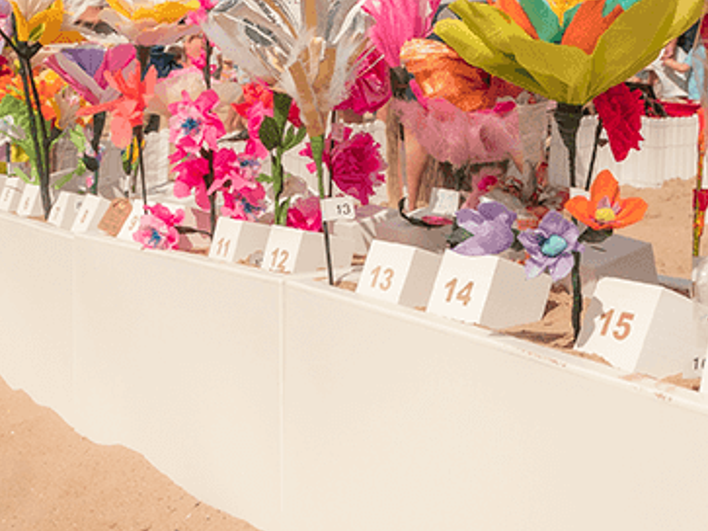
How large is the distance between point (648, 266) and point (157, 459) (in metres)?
1.12

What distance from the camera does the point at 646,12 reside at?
132 centimetres

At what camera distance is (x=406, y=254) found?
1782mm

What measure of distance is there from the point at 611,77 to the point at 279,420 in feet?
2.95

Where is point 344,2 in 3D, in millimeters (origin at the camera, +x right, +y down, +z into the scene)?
(-16, -433, 1843)

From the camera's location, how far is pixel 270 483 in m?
2.03

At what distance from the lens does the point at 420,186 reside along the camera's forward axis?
380 cm

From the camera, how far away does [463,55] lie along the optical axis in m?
1.47

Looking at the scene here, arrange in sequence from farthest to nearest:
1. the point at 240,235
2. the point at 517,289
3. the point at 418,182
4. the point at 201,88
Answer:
the point at 418,182 → the point at 201,88 → the point at 240,235 → the point at 517,289

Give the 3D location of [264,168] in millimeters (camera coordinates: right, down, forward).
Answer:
(-191, -209, 2433)

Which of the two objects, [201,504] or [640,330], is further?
[201,504]

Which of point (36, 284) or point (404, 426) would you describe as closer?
point (404, 426)

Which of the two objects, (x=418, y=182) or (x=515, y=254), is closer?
(x=515, y=254)

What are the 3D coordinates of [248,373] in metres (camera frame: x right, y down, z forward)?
(-0.19, 0.19, 2.07)

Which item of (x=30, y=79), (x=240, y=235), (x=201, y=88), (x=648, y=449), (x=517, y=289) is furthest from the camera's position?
(x=30, y=79)

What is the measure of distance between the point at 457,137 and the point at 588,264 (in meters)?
0.29

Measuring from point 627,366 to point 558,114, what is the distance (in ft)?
1.23

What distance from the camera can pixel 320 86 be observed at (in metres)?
1.91

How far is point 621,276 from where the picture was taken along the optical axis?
182 centimetres

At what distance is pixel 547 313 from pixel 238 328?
0.61 metres

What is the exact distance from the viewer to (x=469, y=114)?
1.75 m

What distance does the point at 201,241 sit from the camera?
2.47m

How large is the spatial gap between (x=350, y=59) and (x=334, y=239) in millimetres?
400
